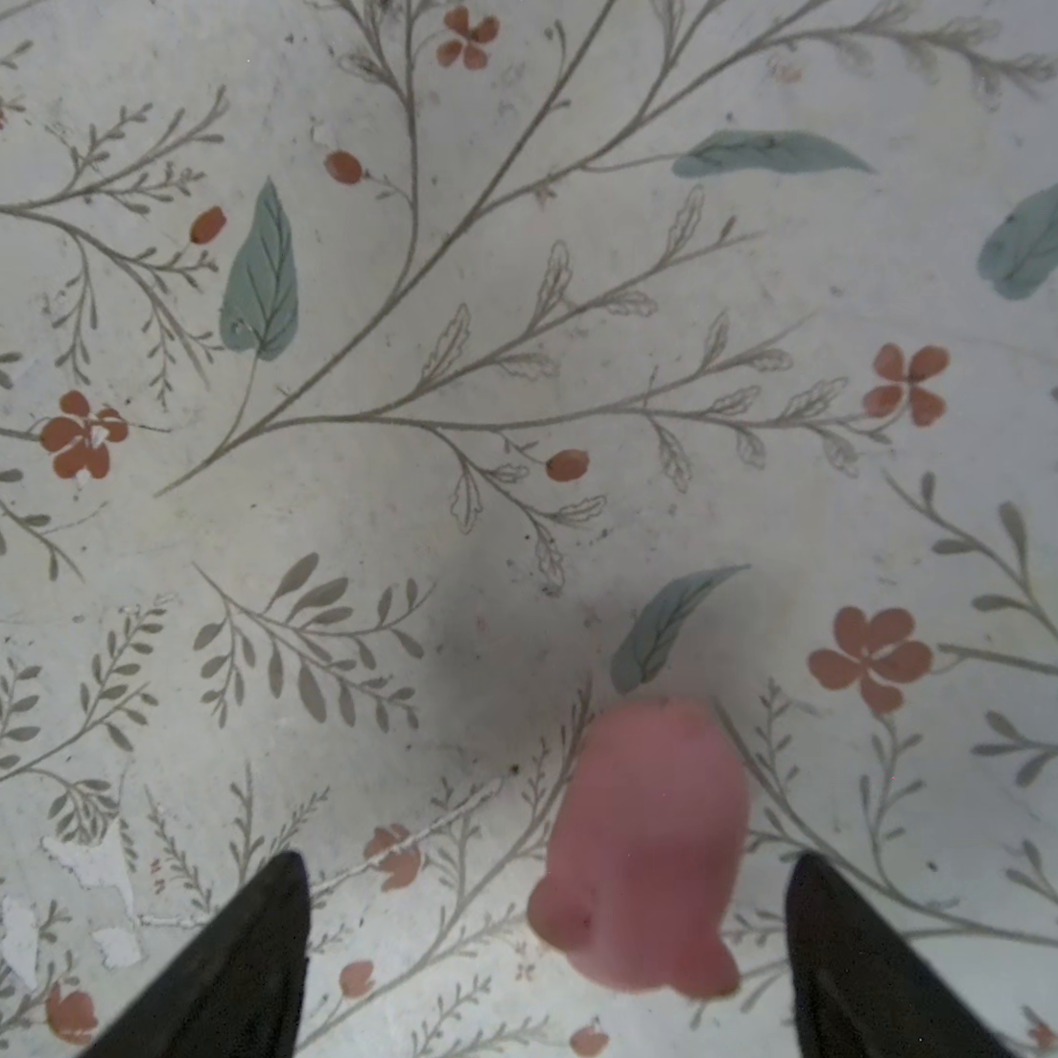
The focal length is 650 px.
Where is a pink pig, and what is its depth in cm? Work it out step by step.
Pixel: (629, 900)
Endpoints: (550, 841), (742, 851)
Span in the image = √((742 − 550)² + (851 − 841)²) = 192 px
Actual span ≈ 3.0 cm
Distance from the camera = focal length × actual span ÷ span in the image = 650 × 3.0 ÷ 192 = 10.2 cm
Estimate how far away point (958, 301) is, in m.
0.115
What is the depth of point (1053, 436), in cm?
11.3
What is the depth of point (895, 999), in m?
0.066
